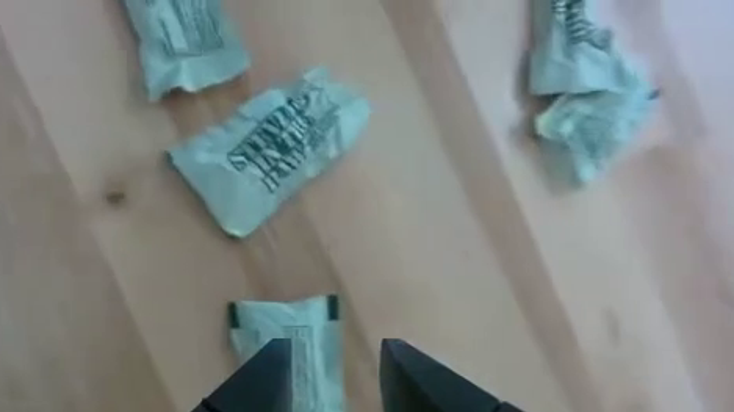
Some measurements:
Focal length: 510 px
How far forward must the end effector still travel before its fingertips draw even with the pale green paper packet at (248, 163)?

approximately 49 millimetres

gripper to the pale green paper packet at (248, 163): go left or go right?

left

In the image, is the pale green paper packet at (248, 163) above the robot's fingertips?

yes

